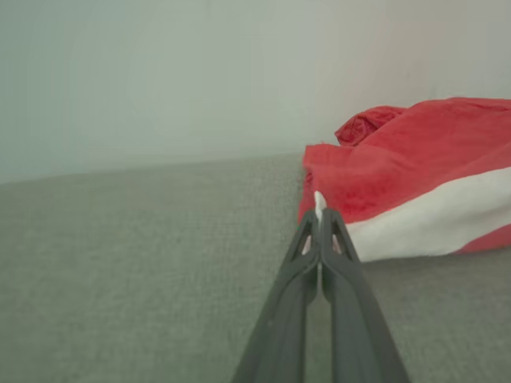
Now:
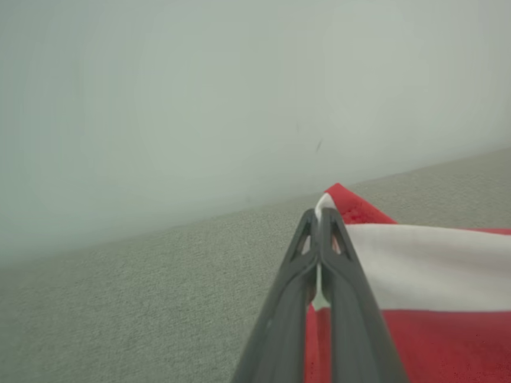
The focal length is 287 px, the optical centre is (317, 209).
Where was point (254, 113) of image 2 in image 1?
[369, 59]
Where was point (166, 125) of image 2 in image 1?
[275, 65]
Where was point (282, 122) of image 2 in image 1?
[396, 72]
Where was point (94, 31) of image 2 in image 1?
out of view
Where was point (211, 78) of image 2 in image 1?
[329, 12]
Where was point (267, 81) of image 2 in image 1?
[389, 20]
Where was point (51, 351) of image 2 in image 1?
[184, 289]
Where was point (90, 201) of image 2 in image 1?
[188, 146]
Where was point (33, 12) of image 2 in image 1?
out of view
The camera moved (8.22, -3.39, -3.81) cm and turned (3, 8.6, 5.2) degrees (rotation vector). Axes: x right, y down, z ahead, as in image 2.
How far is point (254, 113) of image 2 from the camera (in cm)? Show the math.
In image 1: (369, 59)
Lens distortion: small
Corrected for the turn = (369, 59) rotated by (-3, -8.6, -5.2) degrees = (312, 77)
Shift in x = 312 - 254 = 58 px
Pixels from centre = 312 - 317 = -5 px
Depth = (focal length * move right - pixels from centre * move ahead) / shift = (287 * 8.22 - (-5) * (-3.81)) / 58 = (2359.14 - 19.05) / 58 = 2340.09 / 58 = 40.3 cm
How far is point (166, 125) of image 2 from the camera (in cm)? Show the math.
In image 1: (275, 65)
Lens distortion: small
Corrected for the turn = (275, 65) rotated by (-3, -8.6, -5.2) degrees = (219, 85)
Shift in x = 219 - 166 = 53 px
Pixels from centre = 219 - 317 = -98 px
Depth = (focal length * move right - pixels from centre * move ahead) / shift = (287 * 8.22 - (-98) * (-3.81)) / 53 = (2359.14 - 373.38) / 53 = 1985.76 / 53 = 37.5 cm
